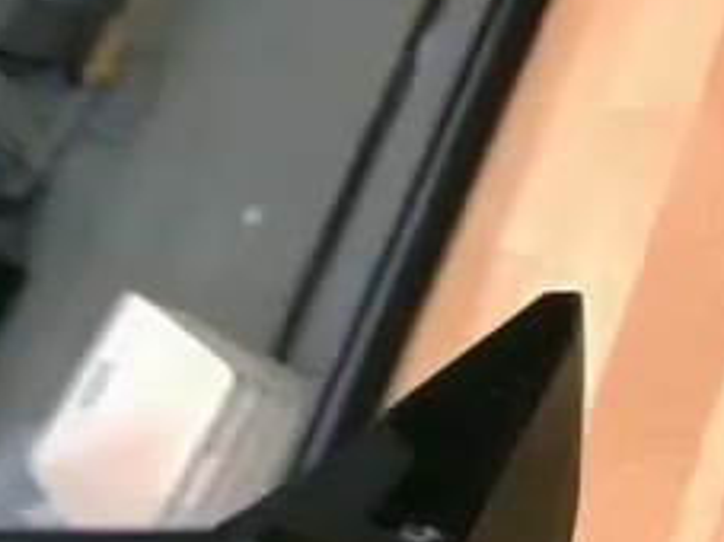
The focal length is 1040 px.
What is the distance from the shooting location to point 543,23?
44.9 cm

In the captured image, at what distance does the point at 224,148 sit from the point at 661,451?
7.024 ft

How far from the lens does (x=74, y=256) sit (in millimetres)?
2706

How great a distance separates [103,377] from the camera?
1.719 meters

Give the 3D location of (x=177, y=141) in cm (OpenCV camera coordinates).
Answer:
(-41.9, -31.0, 257.8)

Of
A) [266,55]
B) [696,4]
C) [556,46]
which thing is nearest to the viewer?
[696,4]

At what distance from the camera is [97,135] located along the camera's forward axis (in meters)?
2.910

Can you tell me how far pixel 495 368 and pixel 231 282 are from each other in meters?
2.107

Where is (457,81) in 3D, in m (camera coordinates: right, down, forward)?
(0.042, -0.083, 0.453)

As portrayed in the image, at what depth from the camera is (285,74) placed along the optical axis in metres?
2.354

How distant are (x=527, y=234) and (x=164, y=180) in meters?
2.214

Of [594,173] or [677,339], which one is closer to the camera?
[677,339]

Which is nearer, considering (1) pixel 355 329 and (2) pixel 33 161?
(1) pixel 355 329

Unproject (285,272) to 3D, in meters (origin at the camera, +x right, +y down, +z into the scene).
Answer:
(-0.134, 0.000, 2.060)

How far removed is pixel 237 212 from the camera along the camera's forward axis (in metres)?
2.266

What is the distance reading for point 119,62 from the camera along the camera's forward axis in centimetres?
301.1

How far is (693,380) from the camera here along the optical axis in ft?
1.068

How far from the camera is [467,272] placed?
1.389ft

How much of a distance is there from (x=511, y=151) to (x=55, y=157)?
2.768 meters

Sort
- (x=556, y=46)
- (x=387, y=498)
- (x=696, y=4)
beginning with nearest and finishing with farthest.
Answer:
(x=387, y=498) → (x=696, y=4) → (x=556, y=46)

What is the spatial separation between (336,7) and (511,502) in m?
2.321

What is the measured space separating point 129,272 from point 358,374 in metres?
2.126

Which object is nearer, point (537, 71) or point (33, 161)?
point (537, 71)
